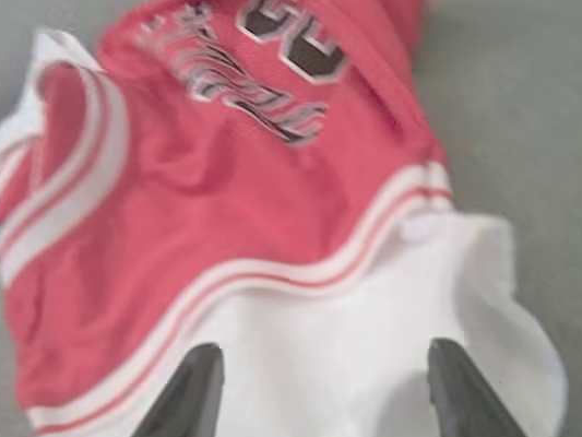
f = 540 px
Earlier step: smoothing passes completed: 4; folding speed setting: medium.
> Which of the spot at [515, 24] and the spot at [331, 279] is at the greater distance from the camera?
The spot at [515, 24], it's more distant.
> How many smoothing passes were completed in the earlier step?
4 passes
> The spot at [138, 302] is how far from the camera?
The depth is 18.8 cm.
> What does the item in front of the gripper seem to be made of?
Soft fabric
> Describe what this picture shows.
Two dark gripper fingers are over rumpled red and white fabric with striped trim and printed markings, lying on a plain grey surface.
